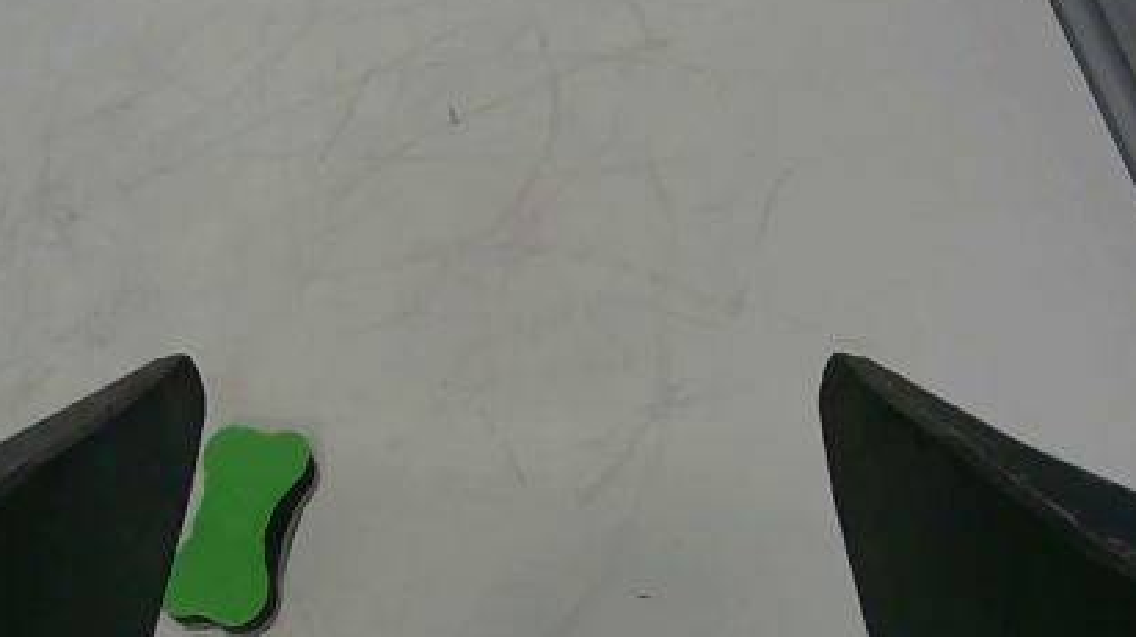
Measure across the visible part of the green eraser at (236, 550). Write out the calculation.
Physical size ≈ 6.9 cm
Opposite edges: (216, 625), (268, 434)
Size in the image = sqrt((268 - 216)^2 + (625 - 434)^2) = 198 px
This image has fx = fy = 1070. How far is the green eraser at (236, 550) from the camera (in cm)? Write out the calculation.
Depth = focal length * physical size / size in the image = 1070 * 6.9 / 198 = 37.3 cm
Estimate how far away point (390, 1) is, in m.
0.56
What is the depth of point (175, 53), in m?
0.55
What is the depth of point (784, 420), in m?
0.39
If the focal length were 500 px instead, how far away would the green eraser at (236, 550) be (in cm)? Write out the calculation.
Depth = focal length * physical size / size in the image = 500 * 6.9 / 198 = 17.4 cm
